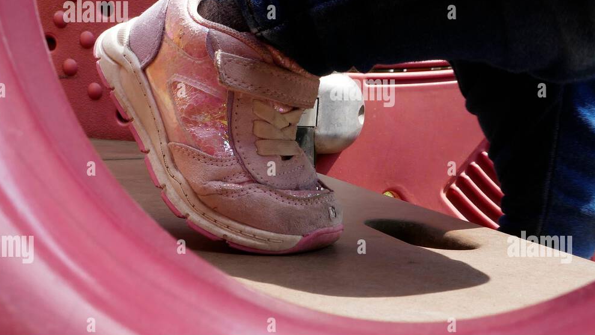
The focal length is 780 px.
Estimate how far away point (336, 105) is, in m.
0.69
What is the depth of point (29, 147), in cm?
25.3
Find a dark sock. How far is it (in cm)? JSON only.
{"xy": [222, 8], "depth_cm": 38.2}
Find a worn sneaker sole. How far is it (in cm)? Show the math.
Pixel: (161, 160)
Endpoints: (94, 46), (267, 252)
Apparent span = √((267 - 94)² + (252 - 46)²) = 269 px
Physical span ≈ 14.2 cm
Depth = focal length · physical span / apparent span = 780 · 14.2 / 269 = 41.2 cm
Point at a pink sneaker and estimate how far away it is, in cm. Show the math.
Pixel: (220, 123)
Endpoints: (145, 13), (305, 249)
Apparent span = √((305 - 145)² + (249 - 13)²) = 285 px
Physical span ≈ 14.4 cm
Depth = focal length · physical span / apparent span = 780 · 14.4 / 285 = 39.4 cm
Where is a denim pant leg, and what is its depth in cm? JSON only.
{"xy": [549, 152], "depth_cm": 48.0}
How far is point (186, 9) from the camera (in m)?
0.39
